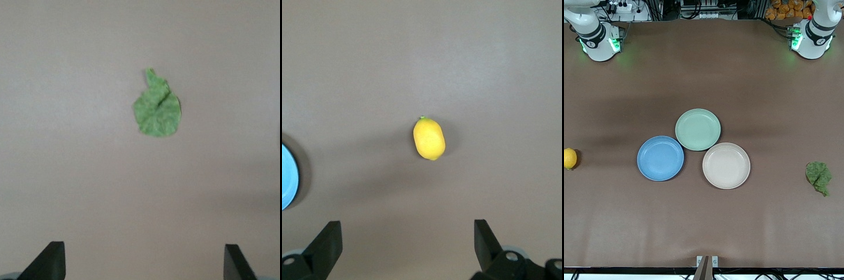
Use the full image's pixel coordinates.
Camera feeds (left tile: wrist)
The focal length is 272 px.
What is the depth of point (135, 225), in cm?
63.0
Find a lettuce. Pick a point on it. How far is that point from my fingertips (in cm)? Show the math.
Where the fingertips would meet: at (145, 257), depth ≈ 16.4 cm
Lettuce: at (158, 110), depth ≈ 59.4 cm
Ahead = object depth − fingertip depth = 59.4 − 16.4 = 43.0 cm
Right of the fingertips ≈ 0.2 cm
Down from the fingertips ≈ -16.0 cm
Distance = √(ahead² + right² + down²) = √(43.0² + 0.2² + (-16.0)²) = 45.9 cm
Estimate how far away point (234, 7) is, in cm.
56.9
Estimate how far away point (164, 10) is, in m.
0.575
